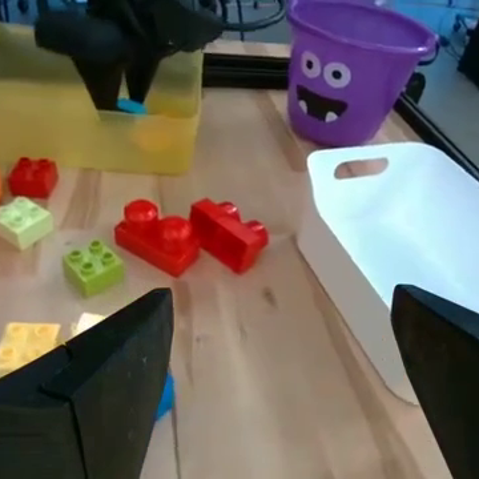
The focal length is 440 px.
open gripper how much for the green block @ [92, 265] in inches? 1.4
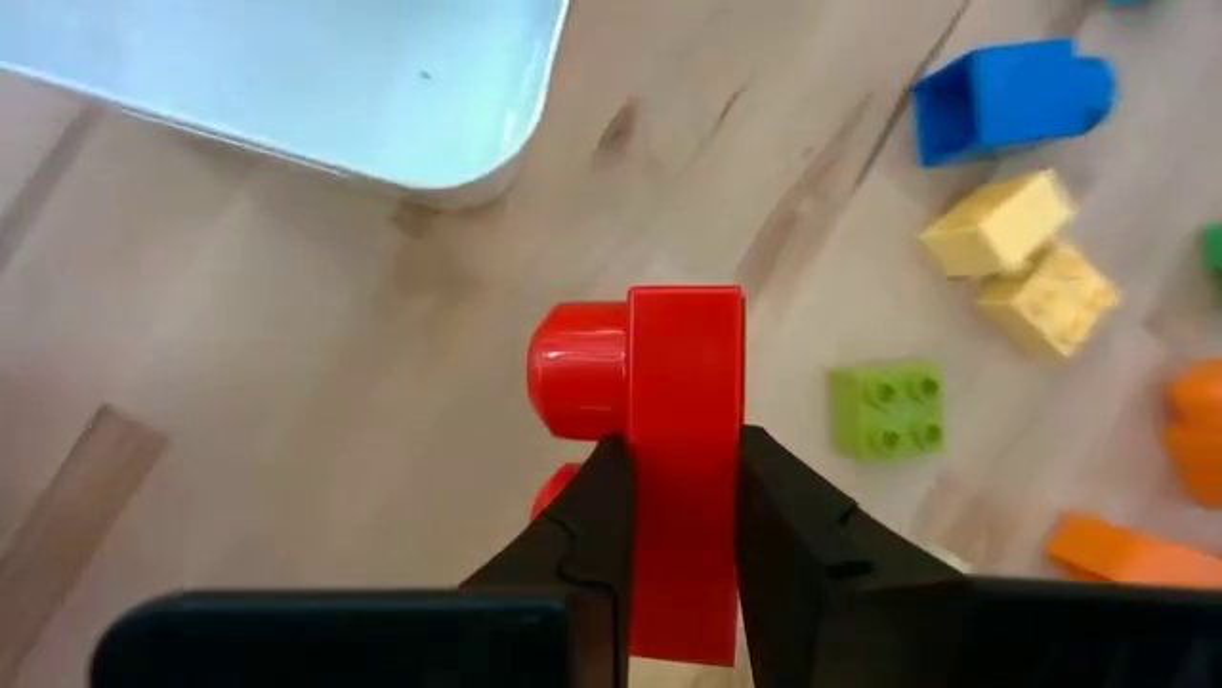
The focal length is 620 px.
open gripper how much for the blue block @ [1020, 94] in inches? 1.3
